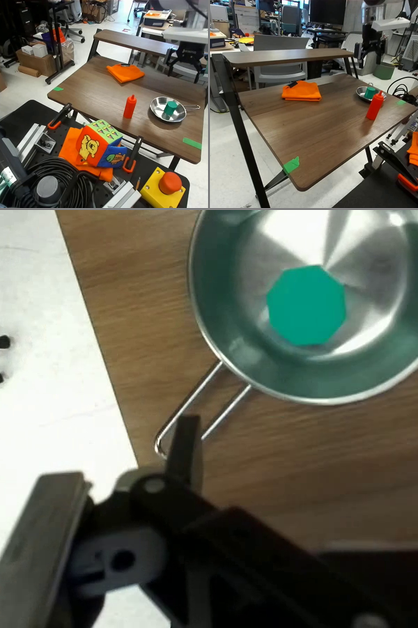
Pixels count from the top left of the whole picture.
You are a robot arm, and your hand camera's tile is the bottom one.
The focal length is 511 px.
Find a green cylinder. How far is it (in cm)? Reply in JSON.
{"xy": [307, 306], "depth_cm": 29.1}
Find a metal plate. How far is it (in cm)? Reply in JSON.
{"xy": [321, 230], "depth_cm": 28.2}
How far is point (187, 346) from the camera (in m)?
0.311
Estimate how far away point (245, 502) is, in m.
0.329
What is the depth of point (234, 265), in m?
0.292
